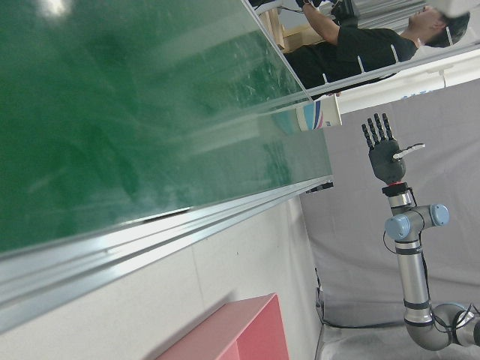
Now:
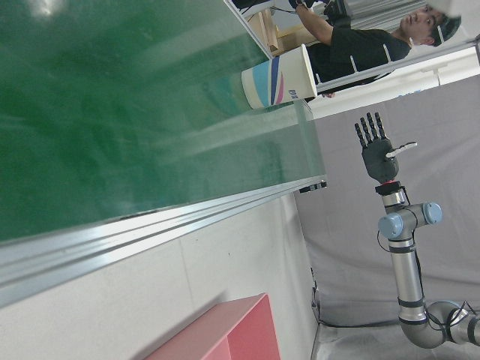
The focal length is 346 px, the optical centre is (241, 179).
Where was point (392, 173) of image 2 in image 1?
[399, 174]
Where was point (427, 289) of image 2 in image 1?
[432, 291]
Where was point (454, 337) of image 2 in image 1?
[459, 340]
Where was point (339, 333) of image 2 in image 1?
[343, 333]
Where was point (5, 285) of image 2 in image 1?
[56, 285]
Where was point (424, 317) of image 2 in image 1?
[429, 319]
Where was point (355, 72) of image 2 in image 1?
[362, 72]
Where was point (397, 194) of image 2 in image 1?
[403, 195]
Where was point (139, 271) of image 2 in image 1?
[152, 270]
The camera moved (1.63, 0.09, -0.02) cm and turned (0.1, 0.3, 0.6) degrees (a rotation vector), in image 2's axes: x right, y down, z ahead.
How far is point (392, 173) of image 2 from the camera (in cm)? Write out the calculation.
In image 1: (399, 174)
Lens distortion: small
With the camera's turn undone = (399, 174) rotated by (-0.1, -0.3, -0.6) degrees = (397, 173)
Parallax in x = 397 - 392 = 5 px, too small to triangulate
Depth ≈ 123.9 cm
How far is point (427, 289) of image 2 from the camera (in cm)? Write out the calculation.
In image 1: (432, 291)
Lens distortion: small
With the camera's turn undone = (432, 291) rotated by (-0.1, -0.3, -0.6) degrees = (431, 289)
Parallax in x = 431 - 427 = 4 px, too small to triangulate
Depth ≈ 151.6 cm
